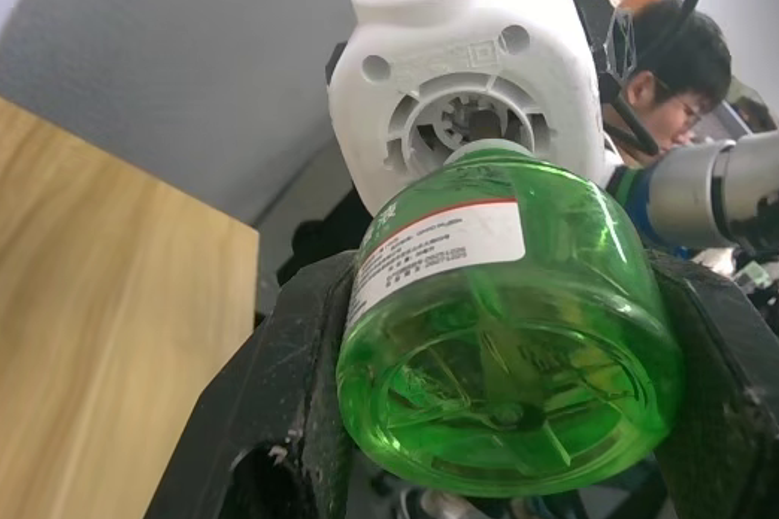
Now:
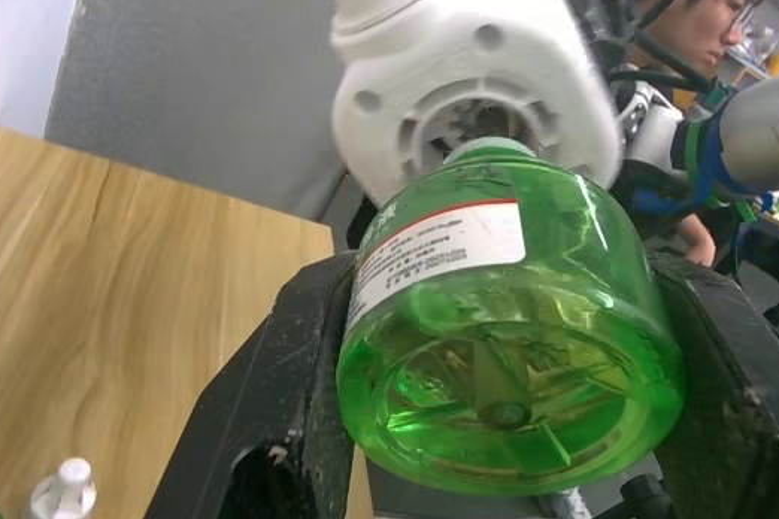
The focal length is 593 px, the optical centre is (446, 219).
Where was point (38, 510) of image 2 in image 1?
out of view
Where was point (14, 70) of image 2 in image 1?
out of view
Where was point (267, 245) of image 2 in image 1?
[189, 235]
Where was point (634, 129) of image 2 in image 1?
hidden
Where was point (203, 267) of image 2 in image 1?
[115, 243]
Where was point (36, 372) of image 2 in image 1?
out of view
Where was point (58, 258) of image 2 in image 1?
out of view
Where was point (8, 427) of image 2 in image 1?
out of view
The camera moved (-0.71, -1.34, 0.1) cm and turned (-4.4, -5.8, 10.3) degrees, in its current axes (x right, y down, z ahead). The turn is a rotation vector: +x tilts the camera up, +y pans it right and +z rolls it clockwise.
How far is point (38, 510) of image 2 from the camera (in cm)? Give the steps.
Match in image 1: out of view, so can't triangulate
Depth ≈ 25.6 cm
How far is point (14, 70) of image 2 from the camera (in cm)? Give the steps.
Match in image 1: out of view, so can't triangulate
Depth ≈ 49.2 cm
